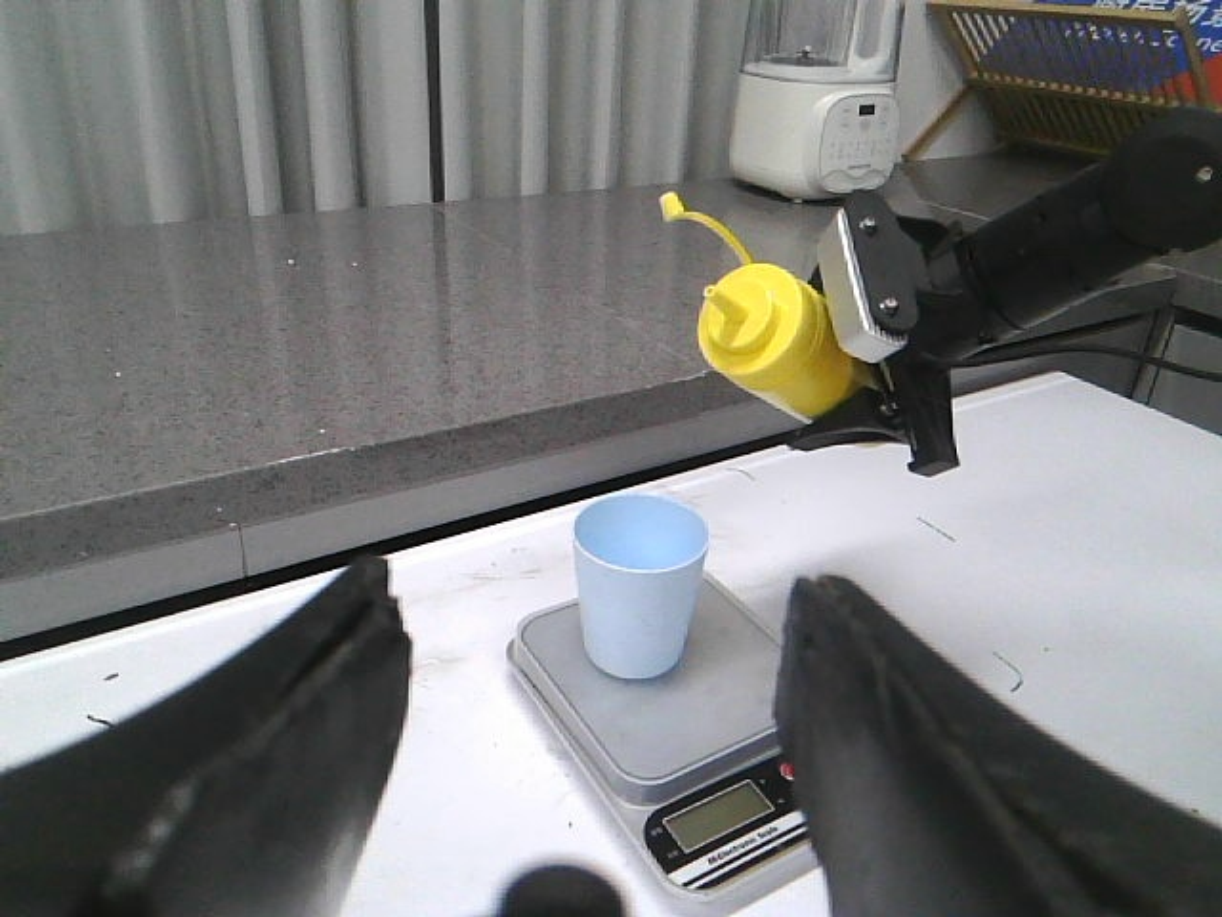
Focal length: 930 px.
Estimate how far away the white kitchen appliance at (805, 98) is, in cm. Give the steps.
Real size: about 21.8 cm
Edges: (737, 96), (894, 101)
Size in pixels = sqrt((894 - 737)^2 + (101 - 96)^2) = 157 px
Depth = focal length * real size / size in pixels = 930 * 21.8 / 157 = 129.1 cm
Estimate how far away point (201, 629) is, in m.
0.608
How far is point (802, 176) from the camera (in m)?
1.306
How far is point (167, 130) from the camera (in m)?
1.072
